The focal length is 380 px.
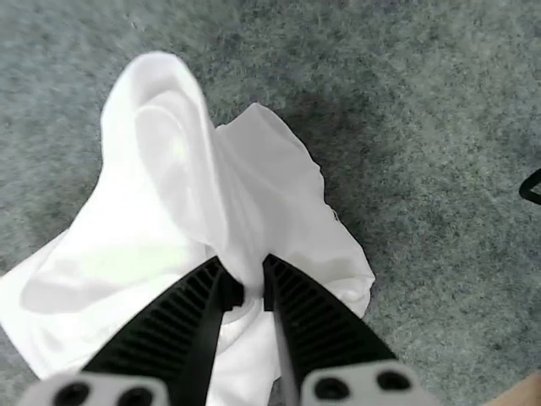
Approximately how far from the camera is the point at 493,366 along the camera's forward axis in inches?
8.01

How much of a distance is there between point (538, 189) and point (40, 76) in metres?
0.254

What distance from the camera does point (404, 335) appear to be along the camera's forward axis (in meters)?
0.203

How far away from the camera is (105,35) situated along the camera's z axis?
19.1 centimetres

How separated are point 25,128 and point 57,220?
50 millimetres

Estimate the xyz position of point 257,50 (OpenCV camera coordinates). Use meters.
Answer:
(-0.001, -0.073, 0.189)

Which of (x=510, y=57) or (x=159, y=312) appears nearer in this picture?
(x=159, y=312)

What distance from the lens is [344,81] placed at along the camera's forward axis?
18.9cm

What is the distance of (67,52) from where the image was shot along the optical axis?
19.3 cm

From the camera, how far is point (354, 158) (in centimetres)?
19.3

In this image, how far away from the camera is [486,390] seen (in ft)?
0.675

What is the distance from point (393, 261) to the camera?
0.651 feet

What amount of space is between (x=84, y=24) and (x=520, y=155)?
0.737 feet

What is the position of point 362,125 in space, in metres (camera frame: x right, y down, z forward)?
(0.051, -0.037, 0.191)

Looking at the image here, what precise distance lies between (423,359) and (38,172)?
0.736 ft

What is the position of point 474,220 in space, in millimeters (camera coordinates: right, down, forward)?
(108, 11, 195)

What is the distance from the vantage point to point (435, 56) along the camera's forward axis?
0.186m

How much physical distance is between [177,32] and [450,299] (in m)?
0.193

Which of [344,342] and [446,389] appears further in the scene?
[446,389]

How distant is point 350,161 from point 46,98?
157 millimetres

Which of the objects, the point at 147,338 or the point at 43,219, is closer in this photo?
the point at 147,338
